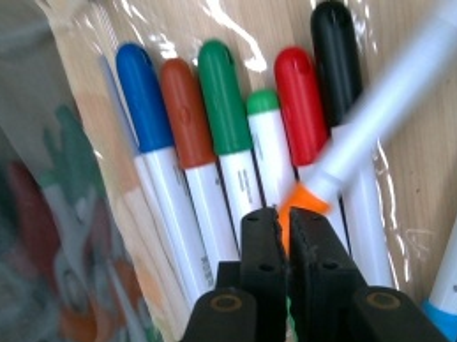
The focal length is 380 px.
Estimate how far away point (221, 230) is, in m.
0.173
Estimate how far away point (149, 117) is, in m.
0.163
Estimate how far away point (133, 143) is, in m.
0.184
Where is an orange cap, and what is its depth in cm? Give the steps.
Position in the image: (179, 85)
Edge pixels: (173, 58), (199, 164)
Apparent size = √((199 − 173)² + (164 − 58)²) = 109 px
True size ≈ 4.5 cm
Distance from the camera = focal length × true size / apparent size = 380 × 4.5 / 109 = 15.7 cm
